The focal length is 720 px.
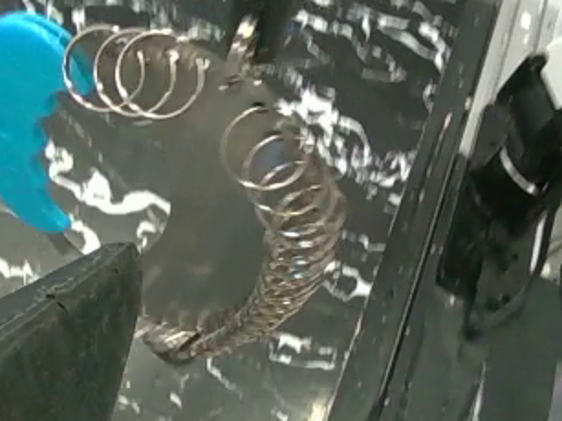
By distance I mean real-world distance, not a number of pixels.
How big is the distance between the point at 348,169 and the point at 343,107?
0.062 meters

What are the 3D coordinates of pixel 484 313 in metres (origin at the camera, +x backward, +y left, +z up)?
(-0.519, -0.150, -0.076)

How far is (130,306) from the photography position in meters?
0.147

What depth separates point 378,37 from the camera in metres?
0.646

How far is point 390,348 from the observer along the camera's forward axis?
49.8 cm

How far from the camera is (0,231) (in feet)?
1.531

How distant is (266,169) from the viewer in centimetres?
19.2

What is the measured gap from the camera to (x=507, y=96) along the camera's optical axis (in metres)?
0.491

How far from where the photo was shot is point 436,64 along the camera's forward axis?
0.648 meters

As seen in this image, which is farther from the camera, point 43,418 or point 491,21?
point 491,21

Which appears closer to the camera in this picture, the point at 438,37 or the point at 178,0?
the point at 178,0

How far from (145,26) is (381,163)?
8.59 inches

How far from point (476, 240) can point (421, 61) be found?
0.189m

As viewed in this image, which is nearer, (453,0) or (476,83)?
(476,83)

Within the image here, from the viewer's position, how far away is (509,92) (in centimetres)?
49.1

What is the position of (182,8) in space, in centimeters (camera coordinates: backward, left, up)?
(-60.0, 8.1, 16.8)

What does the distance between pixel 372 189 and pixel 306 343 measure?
0.140 m
